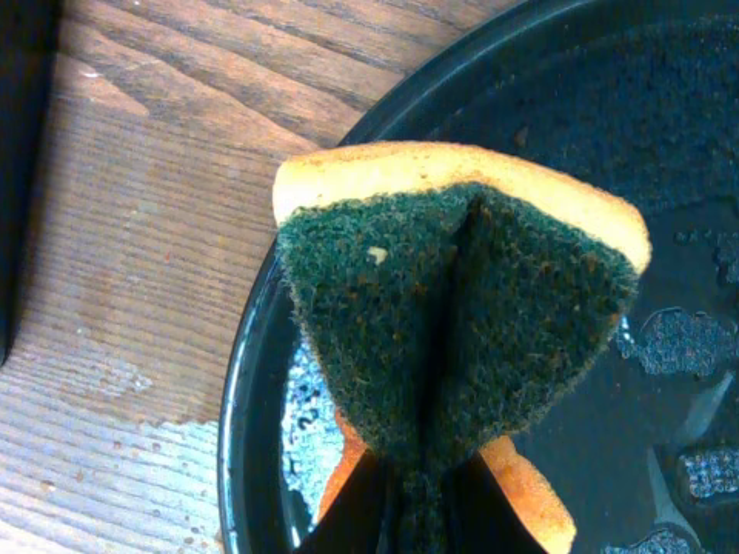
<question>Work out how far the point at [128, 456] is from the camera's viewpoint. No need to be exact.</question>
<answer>21 centimetres</answer>
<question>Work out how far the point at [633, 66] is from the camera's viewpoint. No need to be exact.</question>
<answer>16 centimetres</answer>
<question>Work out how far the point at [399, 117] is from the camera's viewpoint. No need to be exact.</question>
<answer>16 centimetres</answer>
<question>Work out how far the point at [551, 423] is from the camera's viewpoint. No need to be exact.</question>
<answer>18 centimetres</answer>
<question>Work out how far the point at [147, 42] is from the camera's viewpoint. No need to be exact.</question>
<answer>19 centimetres</answer>
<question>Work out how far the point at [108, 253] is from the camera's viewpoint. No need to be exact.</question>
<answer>20 centimetres</answer>
